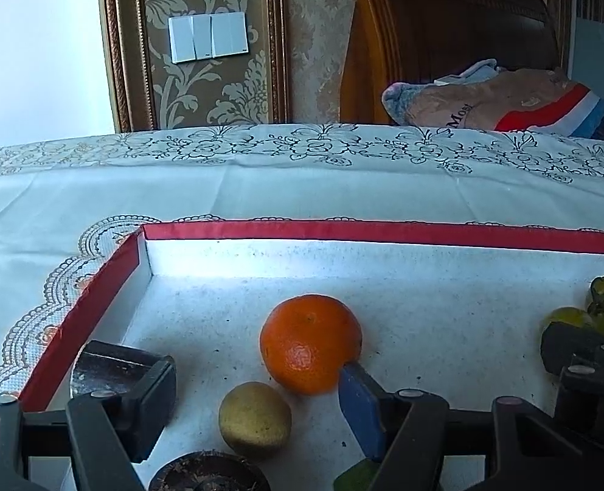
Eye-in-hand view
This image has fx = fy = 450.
Estimate the true distance between pixel <188, 422> and pixel <79, 436>. Use centimeters. Tell me briefly.
=> Roughly 10.6 centimeters.
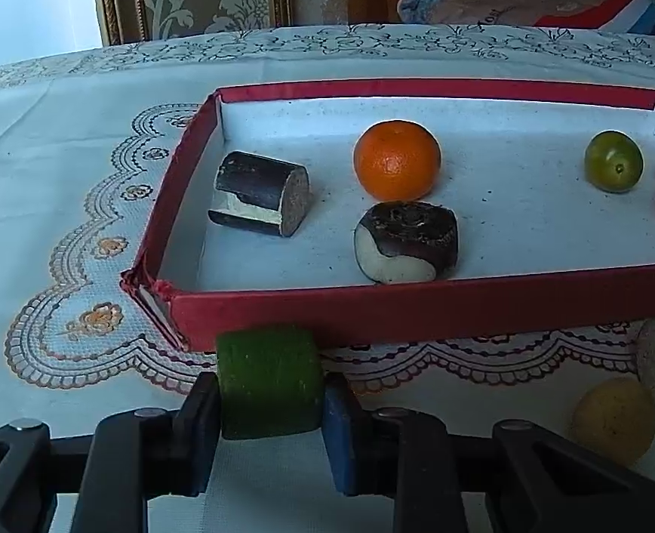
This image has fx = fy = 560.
Estimate the true distance between pixel <42, 168> and pixel <204, 180>. Use centimeters. Tell me briefly.
=> Roughly 12.8 centimeters.
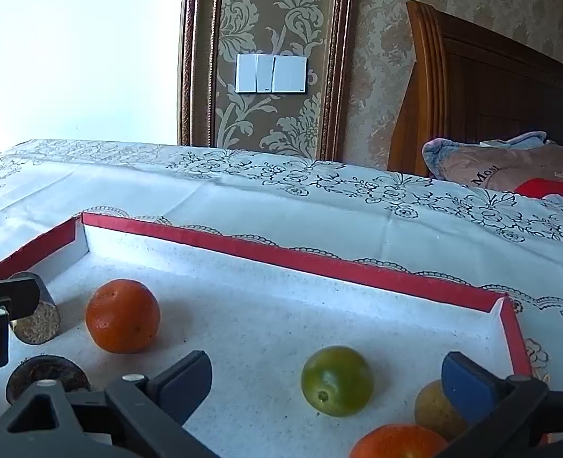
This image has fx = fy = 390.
Estimate the true distance between pixel <159, 390> and pixel <220, 281>. Use centimeters. Tell me briefly.
=> Roughly 17.7 centimeters.
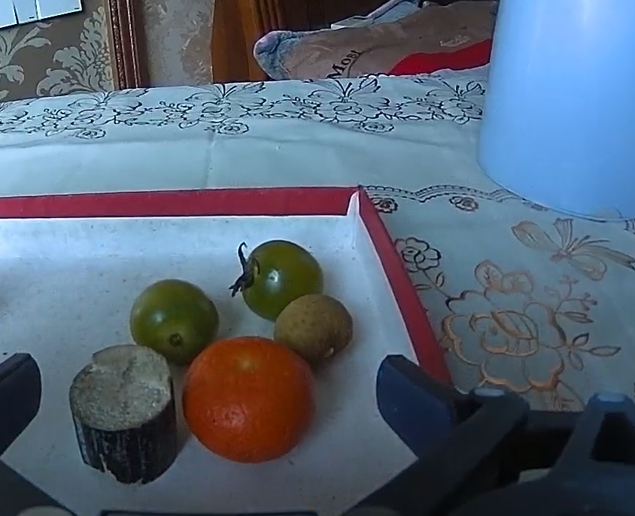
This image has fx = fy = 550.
Estimate the true distance between pixel <530, 211> and pixel <112, 309>. Use centimeters. Tell me briefly.
=> Roughly 25.3 centimeters.
